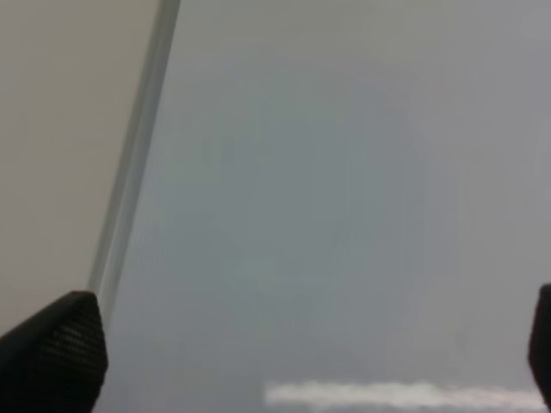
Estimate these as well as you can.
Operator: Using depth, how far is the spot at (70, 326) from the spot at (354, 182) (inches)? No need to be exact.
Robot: Around 13in.
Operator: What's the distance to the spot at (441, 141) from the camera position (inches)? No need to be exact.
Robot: Around 17in.
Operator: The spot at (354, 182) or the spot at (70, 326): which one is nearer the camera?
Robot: The spot at (70, 326).
